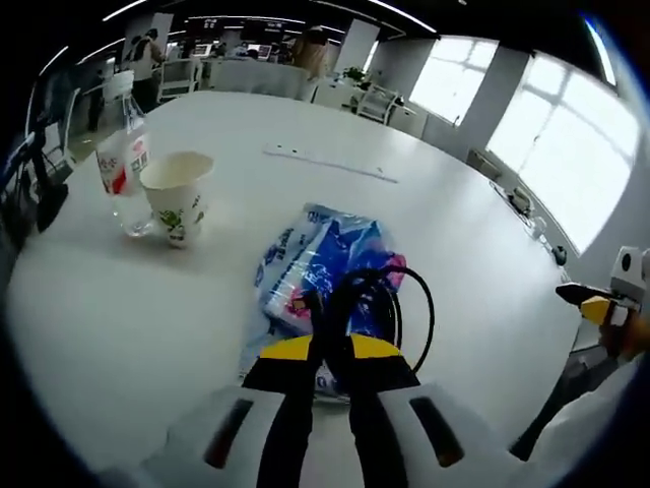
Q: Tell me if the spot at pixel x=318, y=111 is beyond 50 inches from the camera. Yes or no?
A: no
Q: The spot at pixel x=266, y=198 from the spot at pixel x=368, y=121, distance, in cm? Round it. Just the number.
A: 79
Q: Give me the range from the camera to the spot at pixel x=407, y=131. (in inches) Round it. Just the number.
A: 117
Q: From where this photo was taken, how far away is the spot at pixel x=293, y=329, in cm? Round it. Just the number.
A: 16
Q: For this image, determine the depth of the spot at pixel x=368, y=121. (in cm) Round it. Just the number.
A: 85
